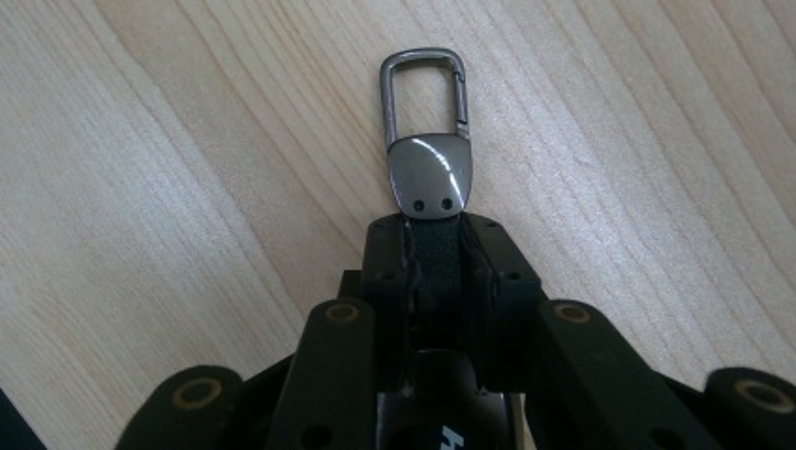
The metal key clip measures 2.2 cm across.
